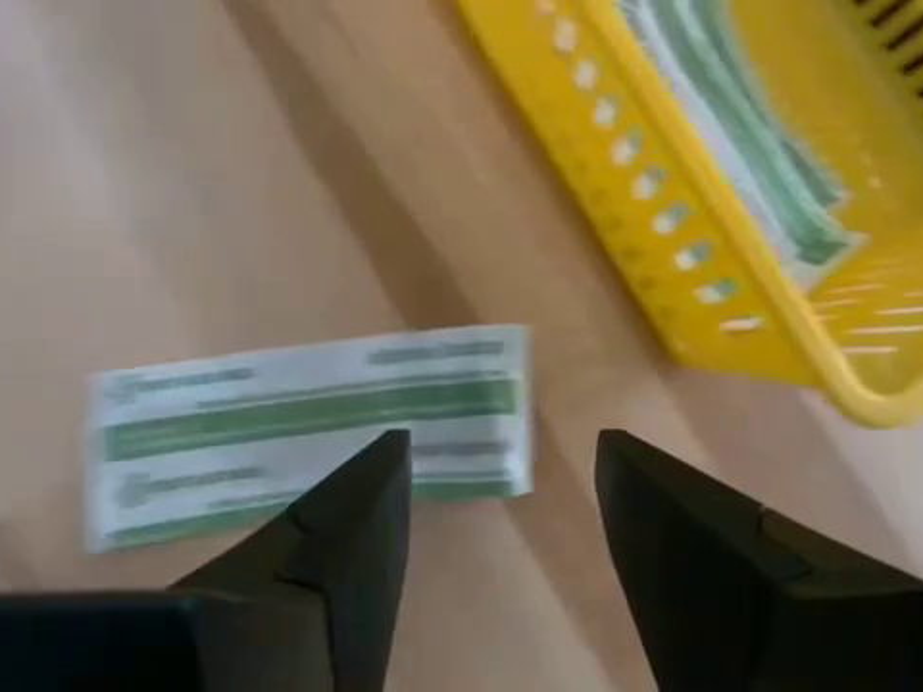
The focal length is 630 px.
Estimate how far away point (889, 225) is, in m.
0.144
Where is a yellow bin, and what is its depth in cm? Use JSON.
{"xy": [910, 83], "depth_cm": 14.8}
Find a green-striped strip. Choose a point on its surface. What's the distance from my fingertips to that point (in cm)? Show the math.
Where the fingertips would meet: at (514, 453), depth ≈ 10.9 cm
Green-striped strip: at (462, 400), depth ≈ 13.1 cm
Ahead = object depth − fingertip depth = 13.1 − 10.9 = 2.2 cm
Right of the fingertips ≈ -0.9 cm
Down from the fingertips ≈ -0.7 cm
Total distance = √(ahead² + right² + down²) = √(2.2² + (-0.9)² + (-0.7)²) = 2.5 cm
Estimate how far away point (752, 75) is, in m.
0.149
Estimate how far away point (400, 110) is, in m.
0.142
